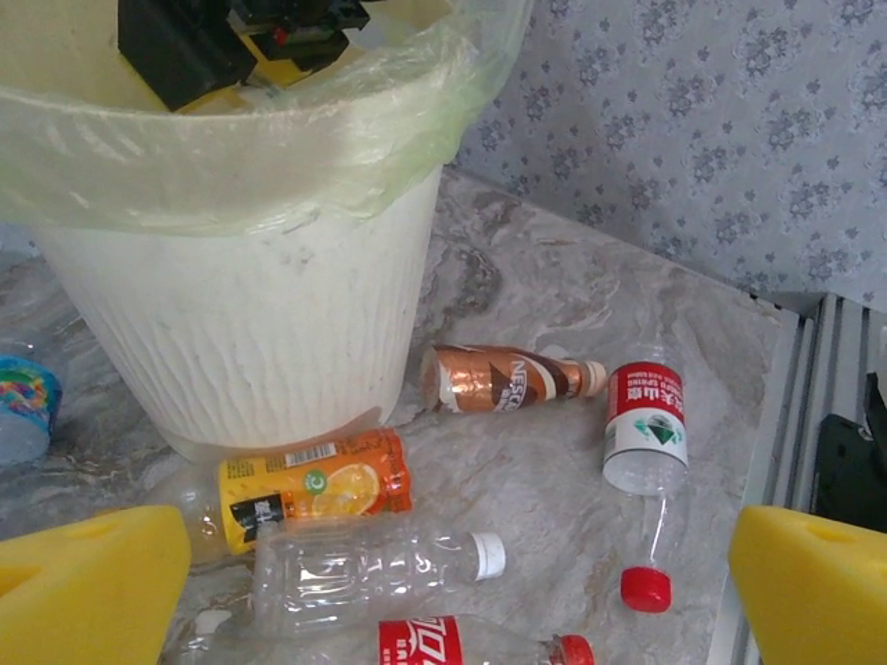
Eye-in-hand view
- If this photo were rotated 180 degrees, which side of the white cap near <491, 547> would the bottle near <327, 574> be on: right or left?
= right
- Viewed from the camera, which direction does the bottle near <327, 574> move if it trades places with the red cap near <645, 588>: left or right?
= right
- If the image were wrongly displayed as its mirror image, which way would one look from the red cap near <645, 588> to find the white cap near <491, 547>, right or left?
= right
